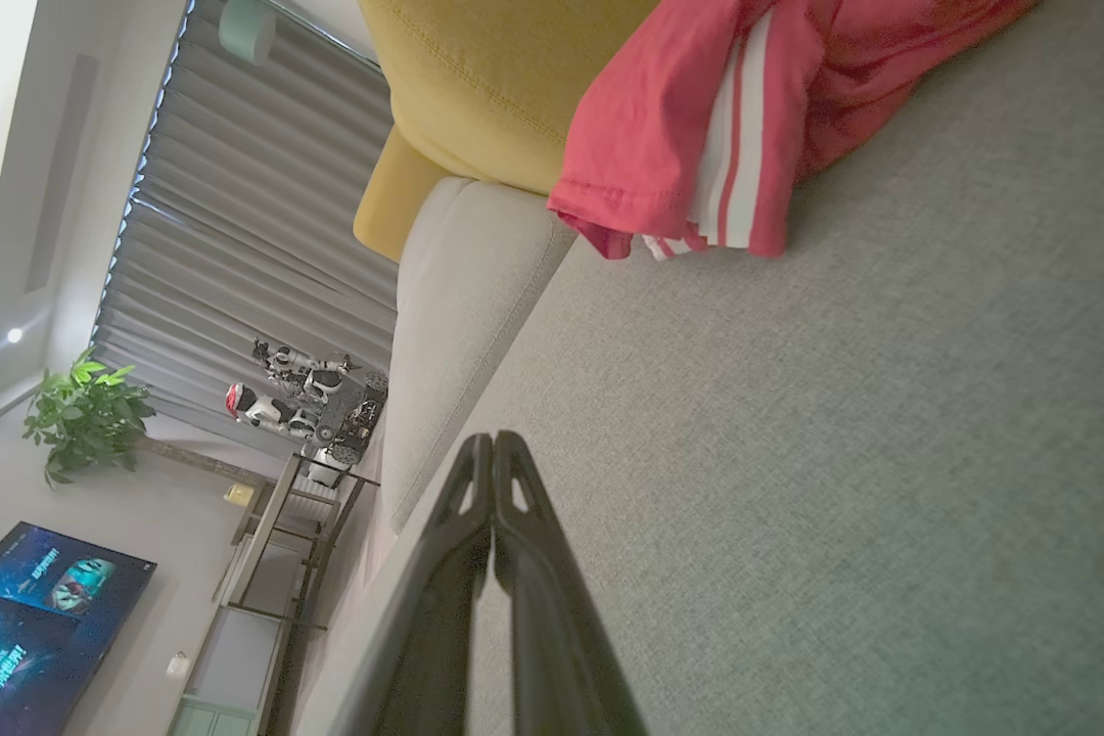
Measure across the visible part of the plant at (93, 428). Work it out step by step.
Actual size: about 66.2 cm
Edge pixels: (63, 373), (113, 465)
Size in the image = sqrt((113 - 63)^2 + (465 - 373)^2) = 105 px
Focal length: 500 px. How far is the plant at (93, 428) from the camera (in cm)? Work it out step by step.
Distance from the camera = focal length * actual size / size in the image = 500 * 66.2 / 105 = 315.2 cm
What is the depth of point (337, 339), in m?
3.97
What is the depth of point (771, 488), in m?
0.17
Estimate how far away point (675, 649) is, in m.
0.17
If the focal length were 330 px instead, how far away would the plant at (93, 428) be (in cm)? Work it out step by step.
Distance from the camera = focal length * actual size / size in the image = 330 * 66.2 / 105 = 208.1 cm
